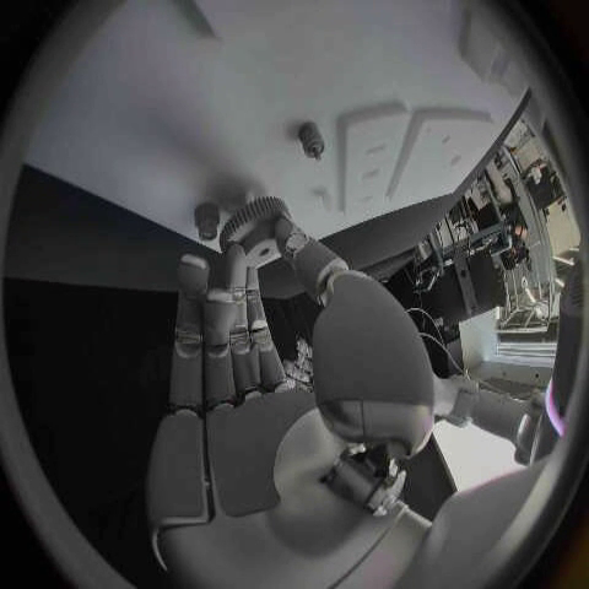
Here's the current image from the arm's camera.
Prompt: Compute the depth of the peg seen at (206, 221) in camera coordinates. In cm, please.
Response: About 12.0 centimetres

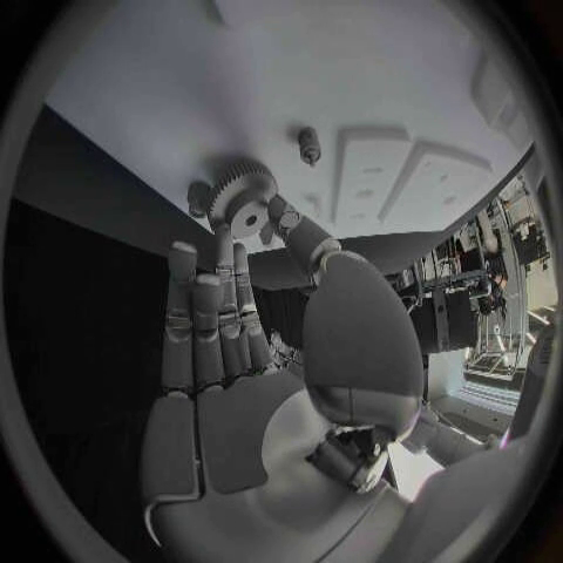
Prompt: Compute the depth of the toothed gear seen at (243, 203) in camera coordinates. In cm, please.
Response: About 12.0 centimetres

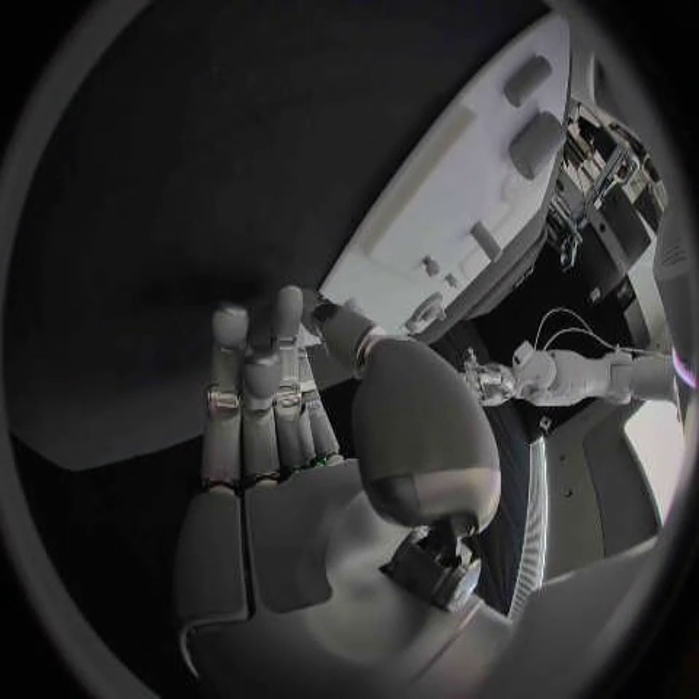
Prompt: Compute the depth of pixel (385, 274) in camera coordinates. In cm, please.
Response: About 18.1 centimetres

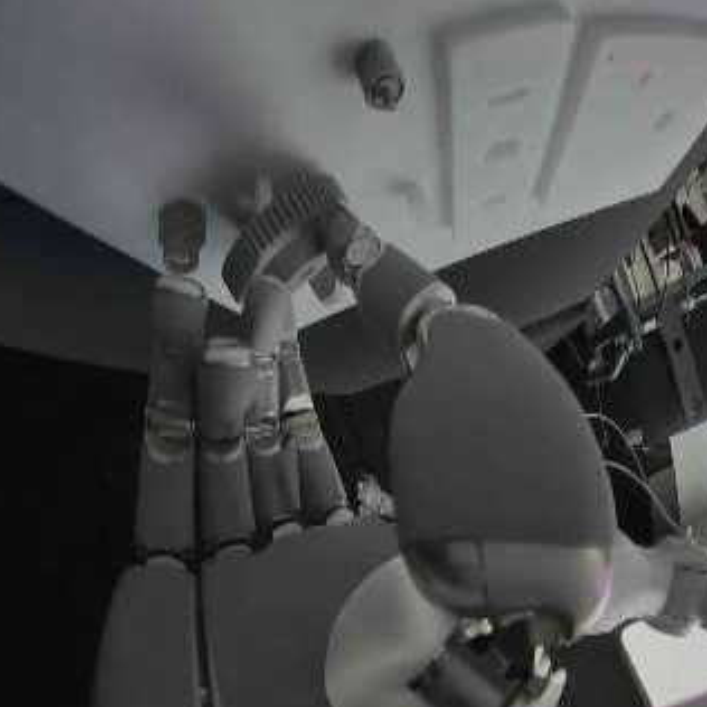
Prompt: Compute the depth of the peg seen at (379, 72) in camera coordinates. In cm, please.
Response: About 8.0 centimetres

